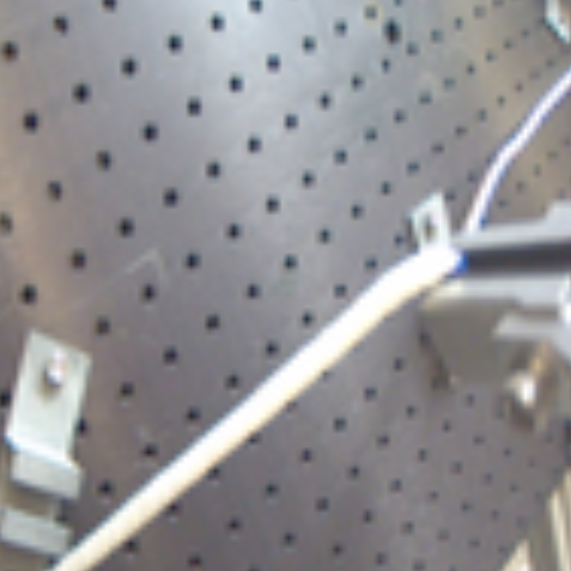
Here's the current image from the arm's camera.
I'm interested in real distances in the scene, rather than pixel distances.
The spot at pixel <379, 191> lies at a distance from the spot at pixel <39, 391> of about 20.3 centimetres.
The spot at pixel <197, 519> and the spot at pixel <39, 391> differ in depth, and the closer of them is the spot at pixel <39, 391>.
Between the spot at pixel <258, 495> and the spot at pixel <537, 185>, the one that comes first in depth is the spot at pixel <258, 495>.
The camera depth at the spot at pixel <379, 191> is 36.0 centimetres.
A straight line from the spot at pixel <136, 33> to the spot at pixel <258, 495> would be 17.9 centimetres long.
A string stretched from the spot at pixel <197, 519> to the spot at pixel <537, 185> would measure 30.9 centimetres.
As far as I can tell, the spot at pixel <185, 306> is 29.4 centimetres from the camera.
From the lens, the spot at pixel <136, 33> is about 27.9 centimetres away.
